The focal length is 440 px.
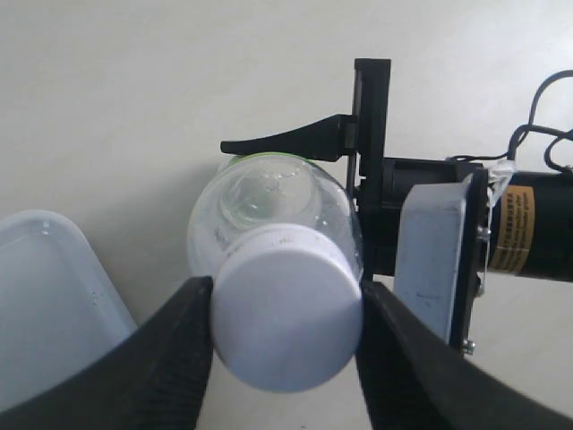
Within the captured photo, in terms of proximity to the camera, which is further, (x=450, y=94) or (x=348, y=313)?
(x=450, y=94)

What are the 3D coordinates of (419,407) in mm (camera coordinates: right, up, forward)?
(22, -35, 74)

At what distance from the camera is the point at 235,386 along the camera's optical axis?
0.227 feet

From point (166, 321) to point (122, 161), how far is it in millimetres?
238

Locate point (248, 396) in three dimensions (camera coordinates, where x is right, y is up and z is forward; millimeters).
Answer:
(-5, -30, 67)

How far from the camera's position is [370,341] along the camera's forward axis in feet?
0.35

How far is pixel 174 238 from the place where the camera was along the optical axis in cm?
30.9

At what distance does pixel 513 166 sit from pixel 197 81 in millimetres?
221

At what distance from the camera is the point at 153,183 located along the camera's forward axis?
0.31 m

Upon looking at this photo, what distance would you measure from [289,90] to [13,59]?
191 mm

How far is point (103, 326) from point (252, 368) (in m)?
0.25

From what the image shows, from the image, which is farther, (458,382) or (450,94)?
(450,94)

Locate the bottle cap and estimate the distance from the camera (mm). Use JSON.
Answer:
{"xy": [286, 309], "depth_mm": 101}

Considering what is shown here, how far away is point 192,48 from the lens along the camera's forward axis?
33.0cm

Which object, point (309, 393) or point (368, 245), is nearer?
point (309, 393)

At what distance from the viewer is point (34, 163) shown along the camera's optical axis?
0.29m

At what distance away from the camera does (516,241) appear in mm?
215

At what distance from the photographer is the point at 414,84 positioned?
0.38m
